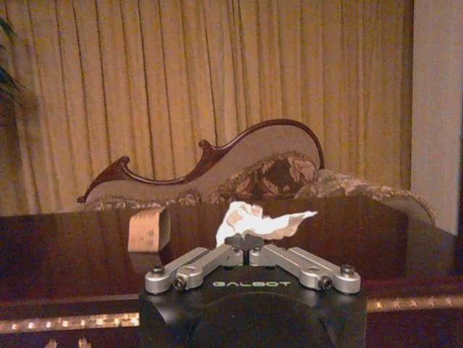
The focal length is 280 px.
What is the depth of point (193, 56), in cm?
232.2
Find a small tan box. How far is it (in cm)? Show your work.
Pixel: (150, 225)
Edges: (148, 209), (148, 251)
Apparent span = 251 − 209 = 42 px
Physical span ≈ 7.4 cm
Distance = focal length × physical span ÷ apparent span = 280 × 7.4 ÷ 42 = 49.3 cm
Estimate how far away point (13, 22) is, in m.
2.264
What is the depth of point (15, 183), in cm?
242.3
